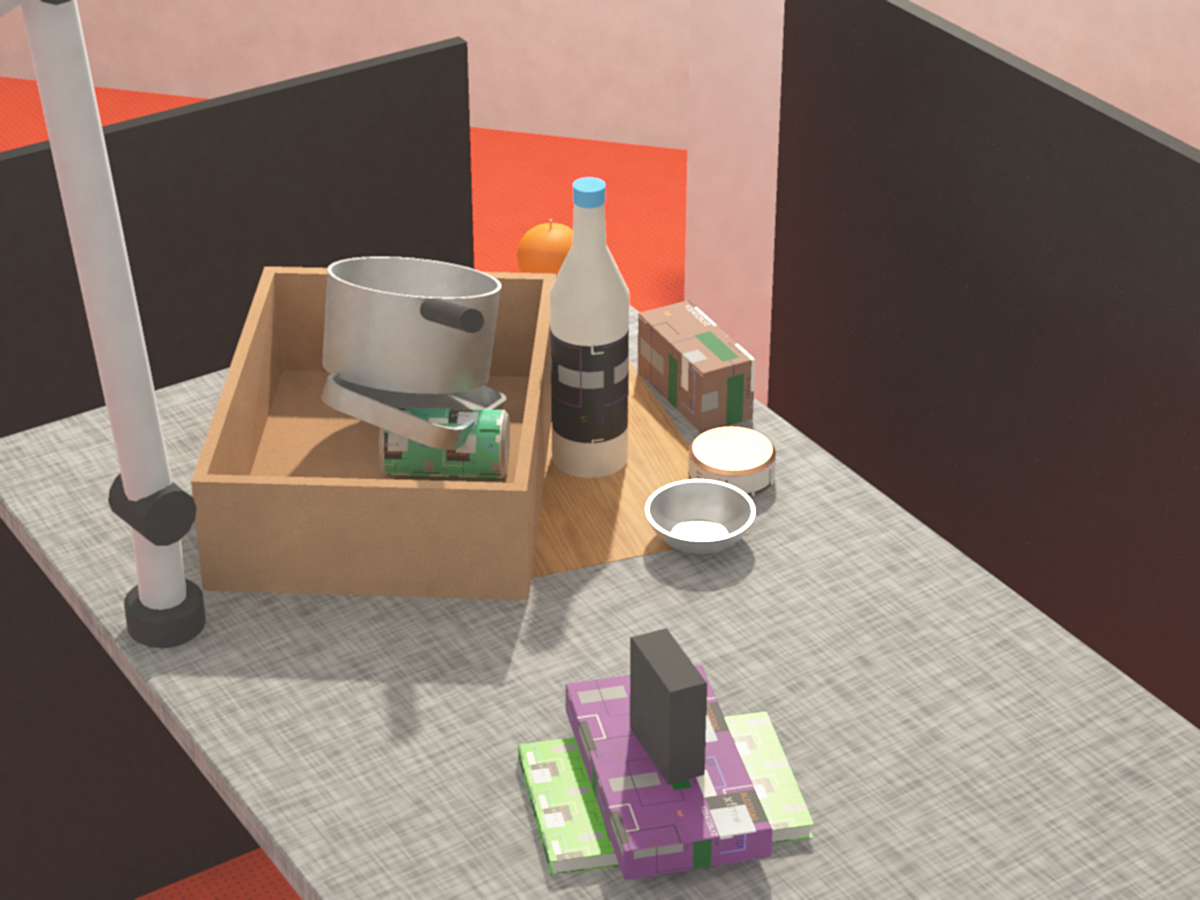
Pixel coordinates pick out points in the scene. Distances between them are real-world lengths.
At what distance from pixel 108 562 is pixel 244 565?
14.7cm

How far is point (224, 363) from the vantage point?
2901 mm

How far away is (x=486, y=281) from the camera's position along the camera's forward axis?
2462 mm

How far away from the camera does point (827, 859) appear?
1.962 m

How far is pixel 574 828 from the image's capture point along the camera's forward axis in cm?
197.1

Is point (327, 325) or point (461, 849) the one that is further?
point (327, 325)

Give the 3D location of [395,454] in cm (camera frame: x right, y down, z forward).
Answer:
(-19.7, 0.4, 238.3)

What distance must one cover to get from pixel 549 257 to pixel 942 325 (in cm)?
44.3

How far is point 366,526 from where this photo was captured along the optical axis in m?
2.218

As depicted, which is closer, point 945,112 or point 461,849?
point 461,849

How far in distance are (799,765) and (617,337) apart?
0.494m

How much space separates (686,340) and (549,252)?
0.258 metres

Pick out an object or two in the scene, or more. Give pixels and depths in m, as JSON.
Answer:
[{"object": "can", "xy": [733, 459], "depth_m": 2.387}]

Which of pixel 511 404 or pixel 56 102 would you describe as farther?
pixel 511 404

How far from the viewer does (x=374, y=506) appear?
7.237ft

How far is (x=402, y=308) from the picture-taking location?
233.9cm

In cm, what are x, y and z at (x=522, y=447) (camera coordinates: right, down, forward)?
(-7.1, -0.2, 224.8)

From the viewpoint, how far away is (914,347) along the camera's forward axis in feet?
9.172
